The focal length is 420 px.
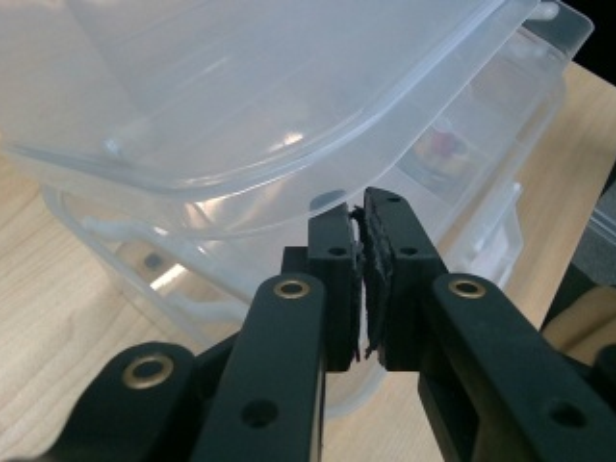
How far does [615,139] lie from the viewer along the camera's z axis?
1.449 ft

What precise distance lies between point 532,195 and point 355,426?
26.7cm

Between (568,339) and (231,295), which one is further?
(568,339)

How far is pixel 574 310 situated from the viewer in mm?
379

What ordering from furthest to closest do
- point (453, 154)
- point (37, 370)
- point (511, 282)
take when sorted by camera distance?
point (453, 154) → point (511, 282) → point (37, 370)

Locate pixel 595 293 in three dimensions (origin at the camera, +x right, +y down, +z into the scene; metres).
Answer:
(0.284, 0.062, 0.399)

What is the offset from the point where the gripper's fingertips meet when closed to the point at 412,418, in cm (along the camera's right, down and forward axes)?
(6.0, 12.7, 16.1)

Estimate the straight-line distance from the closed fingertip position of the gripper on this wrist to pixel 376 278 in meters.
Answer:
0.023

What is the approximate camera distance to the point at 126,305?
0.912 feet

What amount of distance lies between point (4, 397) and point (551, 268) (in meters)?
0.397

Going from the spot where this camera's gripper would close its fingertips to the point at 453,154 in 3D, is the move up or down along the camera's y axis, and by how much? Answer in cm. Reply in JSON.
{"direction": "up", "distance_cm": 6.4}

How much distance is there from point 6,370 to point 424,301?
0.271 m

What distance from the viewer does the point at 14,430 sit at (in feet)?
0.773

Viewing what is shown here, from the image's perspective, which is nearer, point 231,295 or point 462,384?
point 462,384

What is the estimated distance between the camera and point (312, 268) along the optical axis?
85 mm

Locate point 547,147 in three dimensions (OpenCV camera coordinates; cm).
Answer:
(24.6, -8.6, 41.8)

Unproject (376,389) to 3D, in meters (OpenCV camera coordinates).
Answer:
(0.044, 0.102, 0.266)

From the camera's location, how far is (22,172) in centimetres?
30.9

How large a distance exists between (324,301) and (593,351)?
0.353 metres

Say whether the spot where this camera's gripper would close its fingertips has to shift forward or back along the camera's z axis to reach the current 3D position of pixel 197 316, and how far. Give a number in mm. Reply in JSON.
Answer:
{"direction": "forward", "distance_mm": 174}

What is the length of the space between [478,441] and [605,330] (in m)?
0.369

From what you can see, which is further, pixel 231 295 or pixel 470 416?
pixel 231 295

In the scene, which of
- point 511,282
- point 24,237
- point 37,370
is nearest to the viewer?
point 37,370

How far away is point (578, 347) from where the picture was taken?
33.7 centimetres

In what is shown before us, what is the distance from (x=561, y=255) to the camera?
353 millimetres

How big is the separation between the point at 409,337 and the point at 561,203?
37.3 centimetres

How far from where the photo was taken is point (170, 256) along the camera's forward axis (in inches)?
11.73
